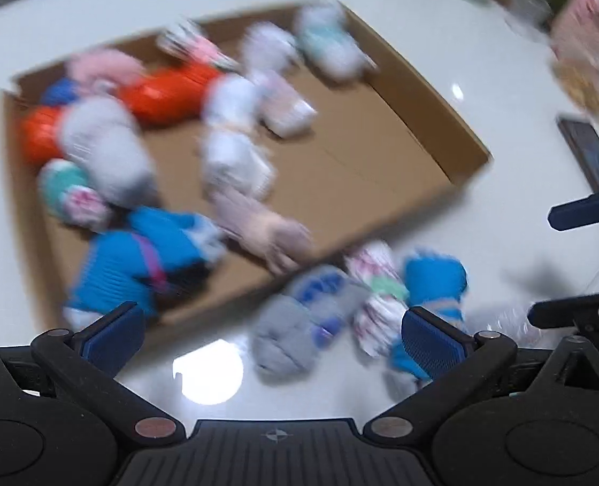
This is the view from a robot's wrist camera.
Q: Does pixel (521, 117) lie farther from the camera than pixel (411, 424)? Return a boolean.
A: true
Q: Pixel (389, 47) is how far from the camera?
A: That's 309 millimetres.
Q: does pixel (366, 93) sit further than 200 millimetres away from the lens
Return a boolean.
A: true
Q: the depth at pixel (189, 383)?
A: Its depth is about 216 millimetres.
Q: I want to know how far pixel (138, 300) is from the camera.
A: The camera is 193 millimetres from pixel (138, 300).
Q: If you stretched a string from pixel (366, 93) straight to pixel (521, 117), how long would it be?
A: Around 196 millimetres.
